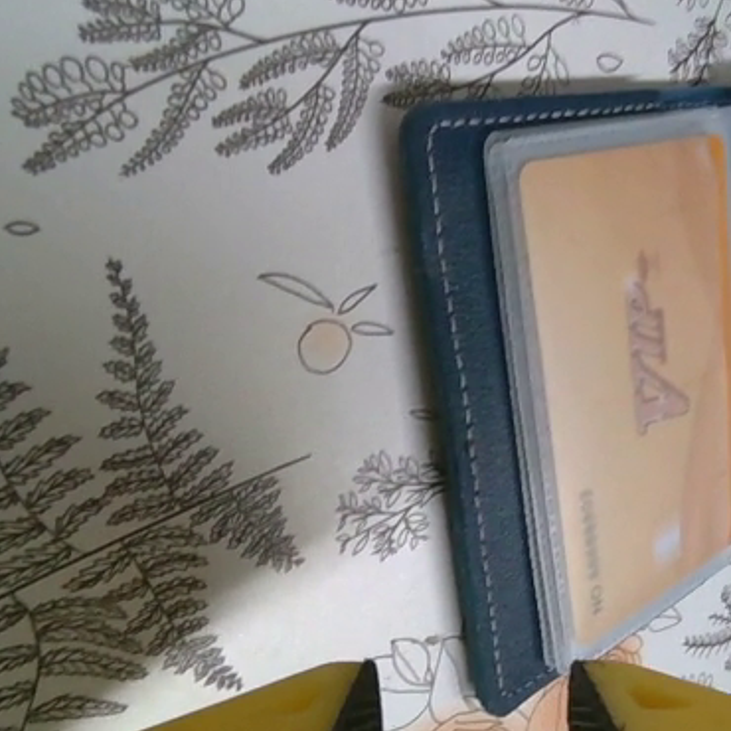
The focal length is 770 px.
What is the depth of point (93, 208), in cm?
9.0
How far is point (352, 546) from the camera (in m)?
0.120
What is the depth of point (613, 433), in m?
0.139
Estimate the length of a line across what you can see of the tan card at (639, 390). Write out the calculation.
True span ≈ 8.7 cm
Edges: (620, 149), (657, 599)
Span in the image = sqrt((657 - 620)^2 + (599 - 149)^2) = 452 px
